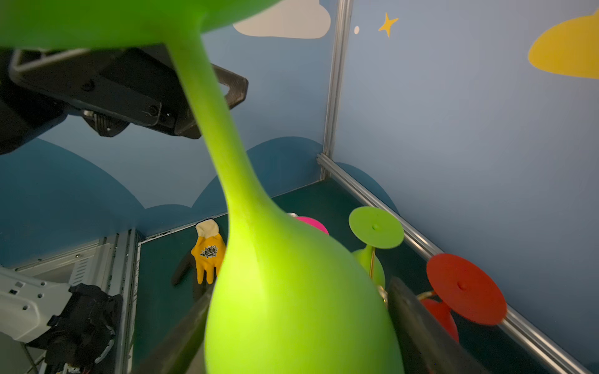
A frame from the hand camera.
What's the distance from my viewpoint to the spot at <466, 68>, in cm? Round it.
43cm.
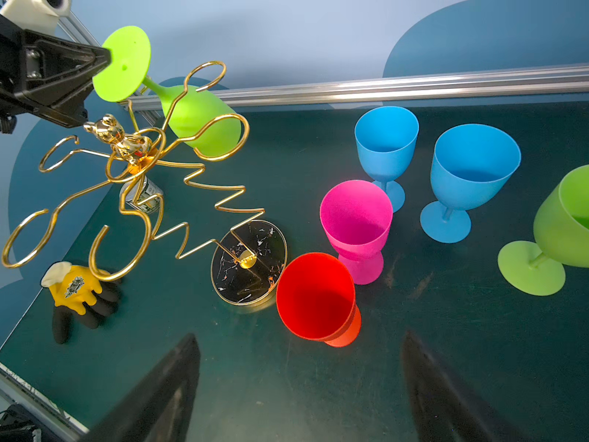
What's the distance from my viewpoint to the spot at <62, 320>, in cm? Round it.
54cm.
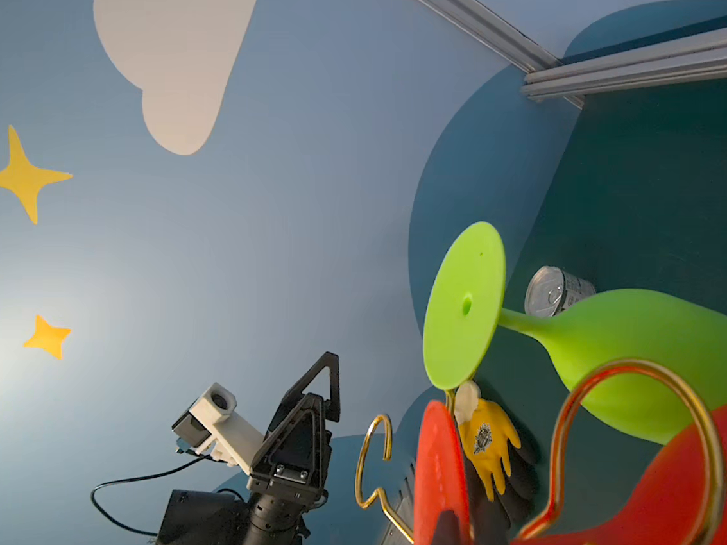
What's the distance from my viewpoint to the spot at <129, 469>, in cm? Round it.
80cm.
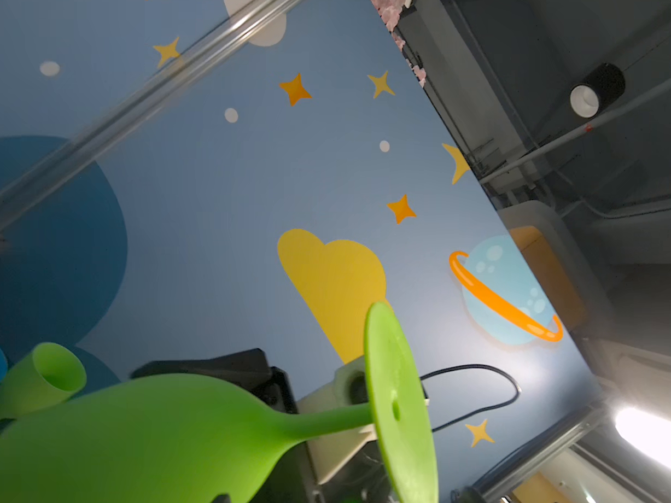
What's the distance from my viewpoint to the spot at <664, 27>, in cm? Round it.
211cm.
